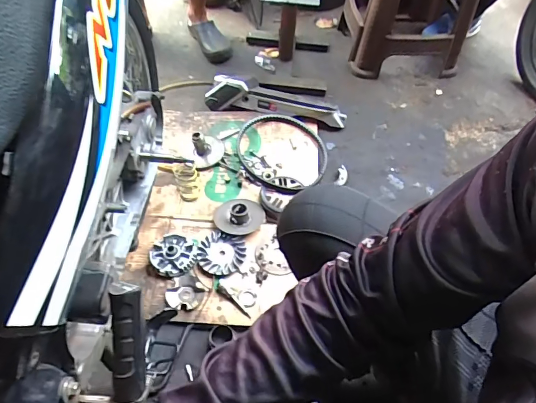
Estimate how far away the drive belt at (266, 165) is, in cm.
103.6
